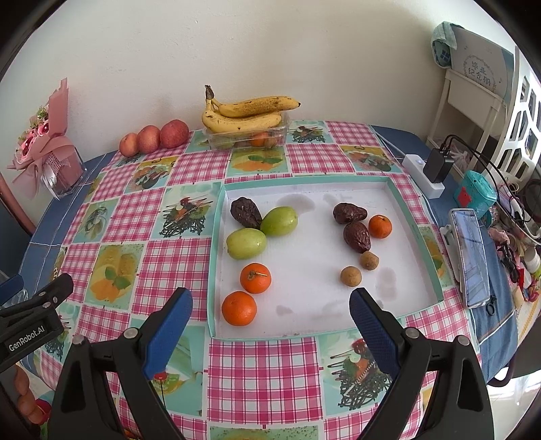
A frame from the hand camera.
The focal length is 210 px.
the spot at 326,153 distance to camera (inches) = 15.5
depth reading for the spot at 197,403 (inches) = 6.3
line length the spot at 337,362 to the spot at 104,316 (inches) = 12.6
